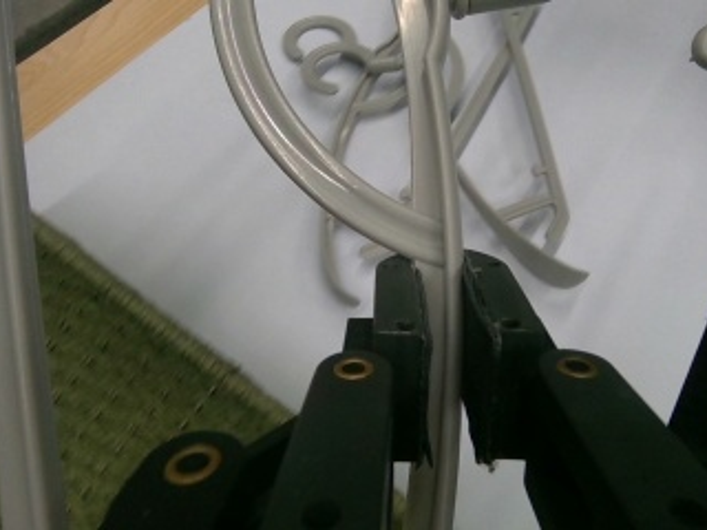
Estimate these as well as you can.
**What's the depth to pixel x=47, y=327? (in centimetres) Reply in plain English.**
The camera is separated from pixel x=47, y=327 by 31.7 centimetres.

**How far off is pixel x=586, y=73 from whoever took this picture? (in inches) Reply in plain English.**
Looking through the camera, pixel x=586, y=73 is about 16.5 inches away.

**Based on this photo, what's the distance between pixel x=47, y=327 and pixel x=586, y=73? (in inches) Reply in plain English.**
The real-world distance between pixel x=47, y=327 and pixel x=586, y=73 is approximately 18.4 inches.

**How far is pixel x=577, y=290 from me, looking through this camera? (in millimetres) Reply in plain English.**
Seen from the camera, pixel x=577, y=290 lies at a depth of 330 millimetres.

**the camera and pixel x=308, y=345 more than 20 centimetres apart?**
Yes

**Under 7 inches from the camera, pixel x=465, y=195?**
No

